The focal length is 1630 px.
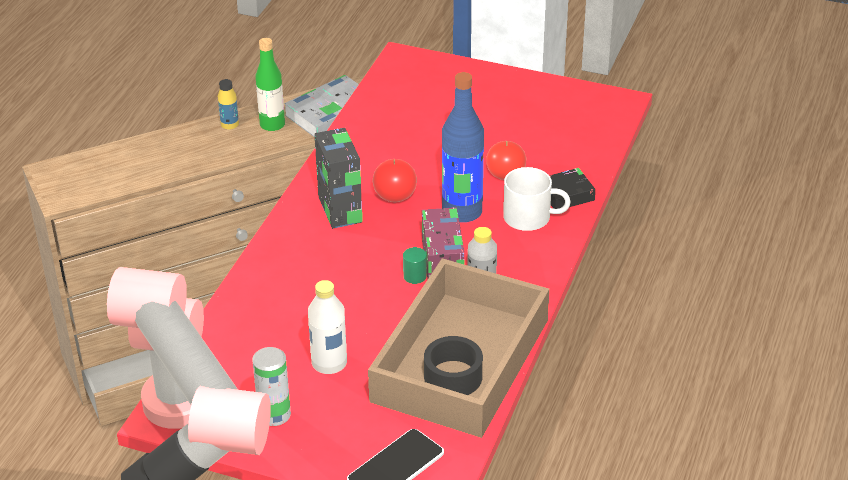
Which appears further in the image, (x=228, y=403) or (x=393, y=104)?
(x=393, y=104)

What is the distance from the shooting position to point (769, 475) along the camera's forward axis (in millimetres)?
3801

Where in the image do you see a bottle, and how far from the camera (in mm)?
[483, 250], 2847 mm

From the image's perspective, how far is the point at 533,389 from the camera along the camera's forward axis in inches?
158.31

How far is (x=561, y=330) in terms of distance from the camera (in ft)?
13.718

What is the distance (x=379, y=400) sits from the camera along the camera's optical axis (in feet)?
8.765

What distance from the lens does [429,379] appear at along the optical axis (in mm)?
2688

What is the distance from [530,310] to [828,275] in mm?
1828

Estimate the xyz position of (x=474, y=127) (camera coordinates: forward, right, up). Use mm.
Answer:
(2917, 90, 201)

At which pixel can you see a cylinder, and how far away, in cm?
(414,265), 287.9 cm

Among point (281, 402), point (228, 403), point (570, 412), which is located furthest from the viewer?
point (570, 412)

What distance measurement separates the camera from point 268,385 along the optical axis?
258.1cm

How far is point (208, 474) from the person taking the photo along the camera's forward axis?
3.818 metres

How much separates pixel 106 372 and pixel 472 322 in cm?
152.1

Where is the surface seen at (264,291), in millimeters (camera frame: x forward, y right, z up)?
(2896, -283, -91)

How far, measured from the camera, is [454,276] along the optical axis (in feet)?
9.331

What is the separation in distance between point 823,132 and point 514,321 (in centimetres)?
228.7

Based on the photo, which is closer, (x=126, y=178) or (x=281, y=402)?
(x=281, y=402)

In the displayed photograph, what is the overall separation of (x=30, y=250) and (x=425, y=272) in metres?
1.872
